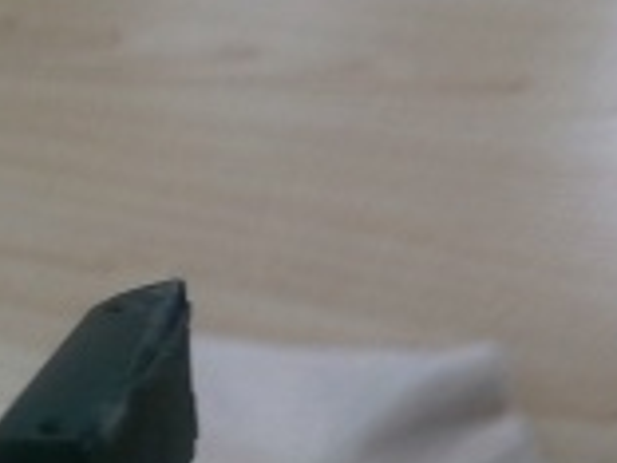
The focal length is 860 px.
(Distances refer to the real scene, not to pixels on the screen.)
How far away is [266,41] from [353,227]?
8.1cm

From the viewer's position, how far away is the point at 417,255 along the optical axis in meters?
0.20

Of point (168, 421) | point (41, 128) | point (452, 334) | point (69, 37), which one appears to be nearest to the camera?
point (168, 421)

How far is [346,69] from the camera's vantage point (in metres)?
0.24

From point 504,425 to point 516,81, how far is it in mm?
106

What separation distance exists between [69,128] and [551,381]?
5.85 inches

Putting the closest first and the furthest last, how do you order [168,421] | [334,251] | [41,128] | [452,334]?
[168,421] → [452,334] → [334,251] → [41,128]

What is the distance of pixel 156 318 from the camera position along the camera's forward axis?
9.0 centimetres

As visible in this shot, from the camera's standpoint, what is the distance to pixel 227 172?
8.75 inches

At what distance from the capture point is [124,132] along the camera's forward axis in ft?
0.79

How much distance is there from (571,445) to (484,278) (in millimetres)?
44

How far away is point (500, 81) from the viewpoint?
23.3 cm

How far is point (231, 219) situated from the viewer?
0.693 feet

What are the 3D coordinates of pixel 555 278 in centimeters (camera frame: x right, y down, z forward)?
(5.4, 1.0, 18.5)

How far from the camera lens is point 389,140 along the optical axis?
22.3cm

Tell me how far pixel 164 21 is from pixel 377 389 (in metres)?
0.15

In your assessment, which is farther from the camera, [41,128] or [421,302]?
[41,128]

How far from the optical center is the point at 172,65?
0.843 ft

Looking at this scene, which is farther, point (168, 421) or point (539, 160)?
point (539, 160)

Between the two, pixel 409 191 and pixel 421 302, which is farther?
pixel 409 191

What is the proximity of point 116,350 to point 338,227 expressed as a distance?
4.87 inches

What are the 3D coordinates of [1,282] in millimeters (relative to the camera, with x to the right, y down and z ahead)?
(-72, 12, 207)

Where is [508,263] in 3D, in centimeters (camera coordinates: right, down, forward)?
(4.5, 0.7, 19.0)
